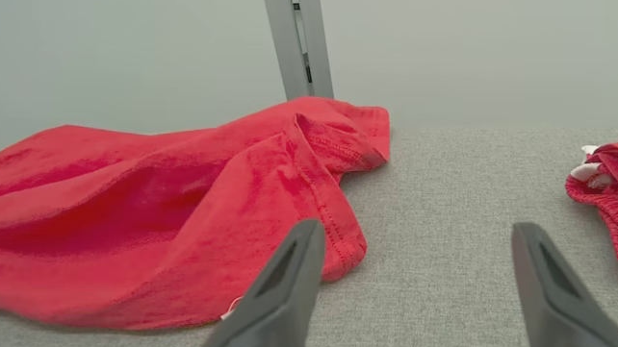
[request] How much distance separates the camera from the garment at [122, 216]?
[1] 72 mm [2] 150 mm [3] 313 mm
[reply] 3
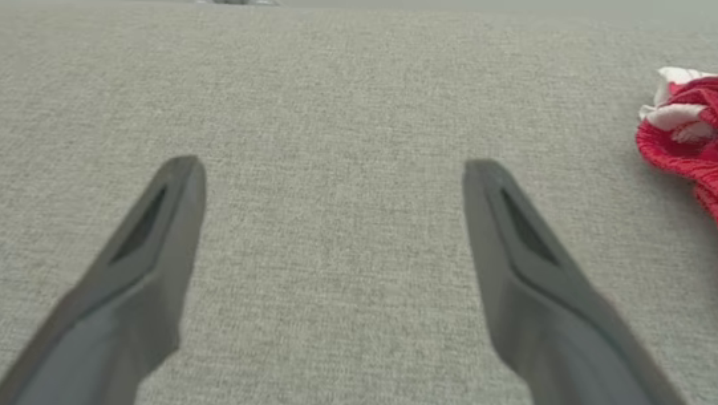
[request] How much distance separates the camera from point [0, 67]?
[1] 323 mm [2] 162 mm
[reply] 1
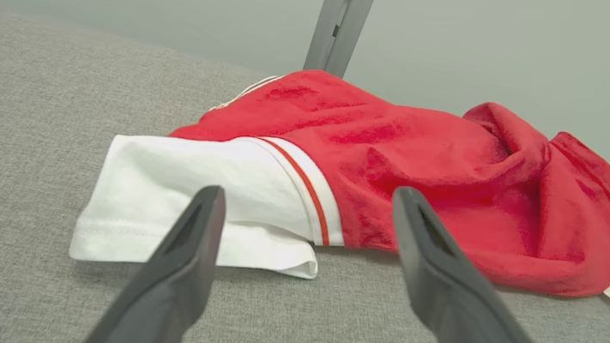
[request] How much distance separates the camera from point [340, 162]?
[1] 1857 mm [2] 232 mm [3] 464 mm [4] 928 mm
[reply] 2
